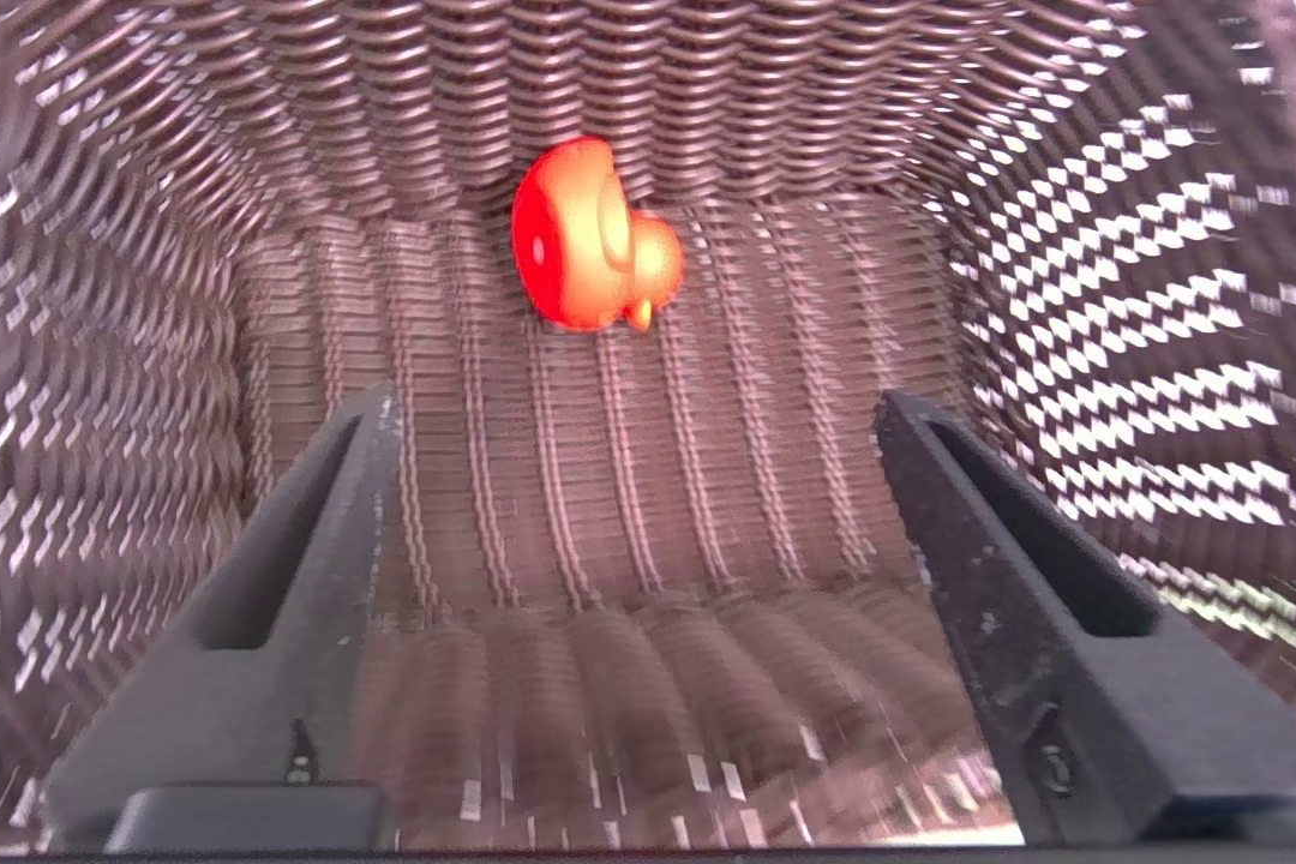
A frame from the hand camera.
Tell me if the red rubber duck would slide into a 5cm opening without touching the sides.
Yes
Give me the depth of the red rubber duck. I need it in centimetres.
Approximately 20.8cm
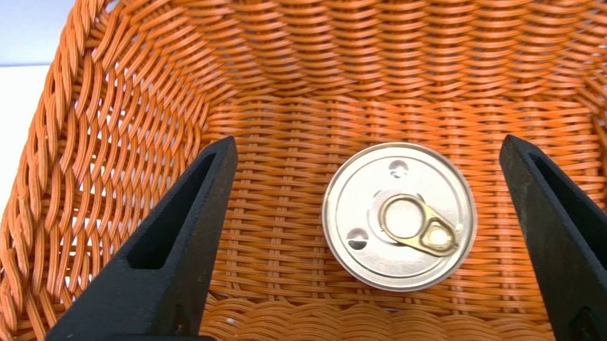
Tell me if the small tin can would slide into a 3cm opening without touching the sides.
No
Give me the depth of the small tin can. I need it in centimetres.
Approximately 18.8cm
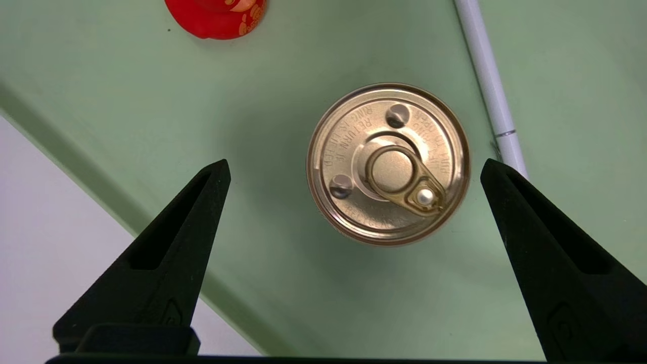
Give me the depth of the gold pull-tab lid. I need it in centimetres.
Approximately 13.4cm
